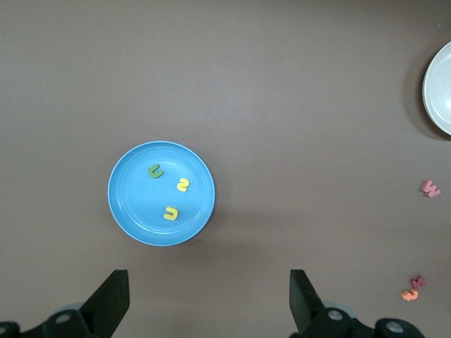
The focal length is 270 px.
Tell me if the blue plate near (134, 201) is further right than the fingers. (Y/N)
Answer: N
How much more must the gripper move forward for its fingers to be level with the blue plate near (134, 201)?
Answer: Something like 0.359 m.
